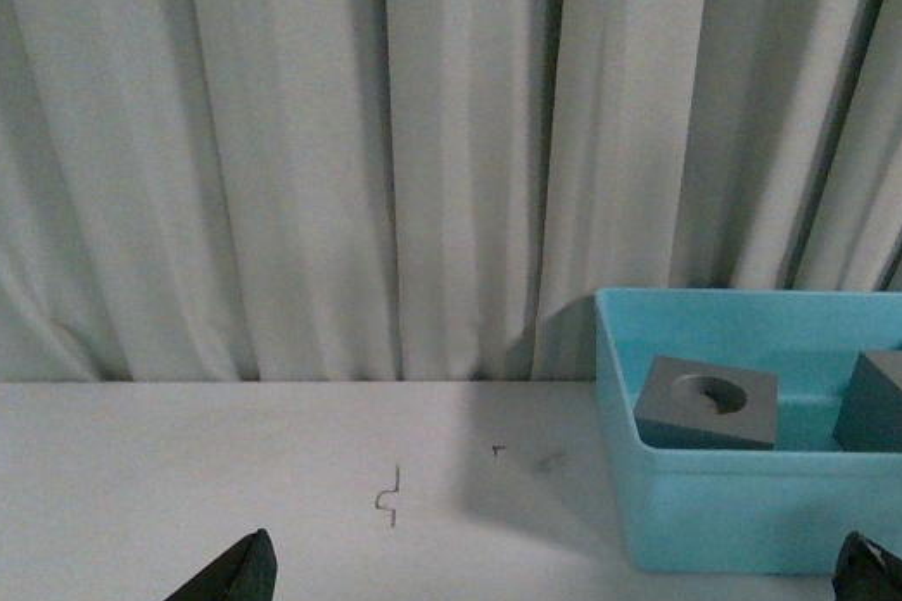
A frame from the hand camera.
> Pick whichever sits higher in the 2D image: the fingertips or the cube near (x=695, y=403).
the cube near (x=695, y=403)
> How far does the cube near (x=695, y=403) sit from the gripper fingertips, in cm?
41
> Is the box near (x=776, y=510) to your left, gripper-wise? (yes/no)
no
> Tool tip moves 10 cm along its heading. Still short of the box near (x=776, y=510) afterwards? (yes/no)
yes
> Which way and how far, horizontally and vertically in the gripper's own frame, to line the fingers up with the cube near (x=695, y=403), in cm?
right: 14, then down: 18
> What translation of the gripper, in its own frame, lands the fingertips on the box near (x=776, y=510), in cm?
right: 17, then down: 19, then forward: 24
